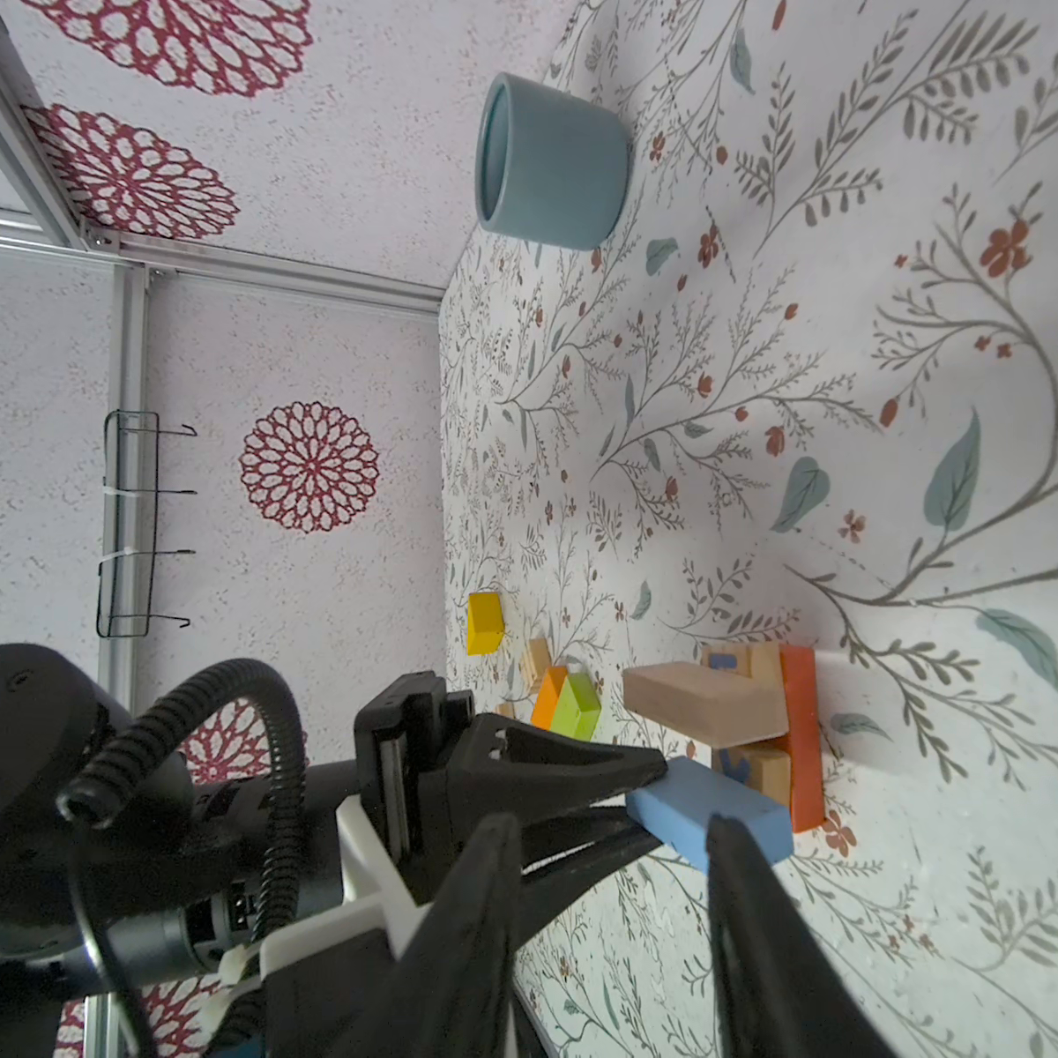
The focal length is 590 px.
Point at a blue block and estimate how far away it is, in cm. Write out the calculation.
Pixel: (674, 806)
Opposite edges: (690, 863), (732, 779)
Apparent size = √((732 − 690)² + (863 − 779)²) = 94 px
Physical size ≈ 2.9 cm
Depth = focal length × physical size ÷ apparent size = 590 × 2.9 ÷ 94 = 18.2 cm
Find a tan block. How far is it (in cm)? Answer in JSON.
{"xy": [720, 707], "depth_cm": 18.0}
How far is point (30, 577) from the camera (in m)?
0.664
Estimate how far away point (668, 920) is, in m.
0.308
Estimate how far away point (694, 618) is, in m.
0.289
